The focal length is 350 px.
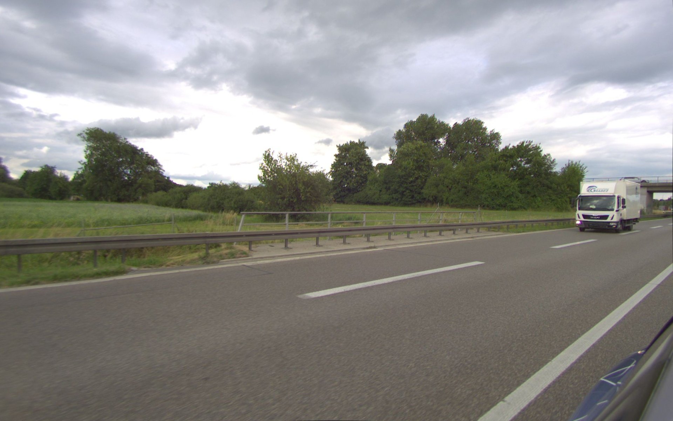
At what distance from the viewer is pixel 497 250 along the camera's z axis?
12.1 metres

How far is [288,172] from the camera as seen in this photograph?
39.3 meters

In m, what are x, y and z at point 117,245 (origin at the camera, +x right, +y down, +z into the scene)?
(-5.04, 0.89, 8.18)

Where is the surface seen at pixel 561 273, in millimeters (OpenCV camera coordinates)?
(5194, 1454, 7878)

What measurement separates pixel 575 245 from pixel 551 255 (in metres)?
3.90

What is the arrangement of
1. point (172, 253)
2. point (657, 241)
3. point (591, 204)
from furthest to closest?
point (591, 204)
point (657, 241)
point (172, 253)

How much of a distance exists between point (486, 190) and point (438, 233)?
6053cm

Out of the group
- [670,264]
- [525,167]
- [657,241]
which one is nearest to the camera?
[670,264]

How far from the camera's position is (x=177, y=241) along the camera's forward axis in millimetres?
9076

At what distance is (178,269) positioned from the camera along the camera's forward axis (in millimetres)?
8171

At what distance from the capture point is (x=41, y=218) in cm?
2838

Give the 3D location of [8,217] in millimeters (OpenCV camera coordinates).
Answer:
(-28024, 914, 30181)

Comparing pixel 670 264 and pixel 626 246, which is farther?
pixel 626 246

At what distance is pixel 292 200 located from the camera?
3913 cm

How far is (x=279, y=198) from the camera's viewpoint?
40.1 metres

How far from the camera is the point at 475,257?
34.2 ft

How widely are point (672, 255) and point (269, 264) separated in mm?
12652

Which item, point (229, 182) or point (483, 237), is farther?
point (229, 182)

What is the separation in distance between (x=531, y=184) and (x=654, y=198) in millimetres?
25208

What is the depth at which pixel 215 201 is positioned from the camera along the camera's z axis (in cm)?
5646

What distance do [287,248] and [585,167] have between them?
8094cm

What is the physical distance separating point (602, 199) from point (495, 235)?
11475mm

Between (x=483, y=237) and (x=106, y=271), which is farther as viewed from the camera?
(x=483, y=237)
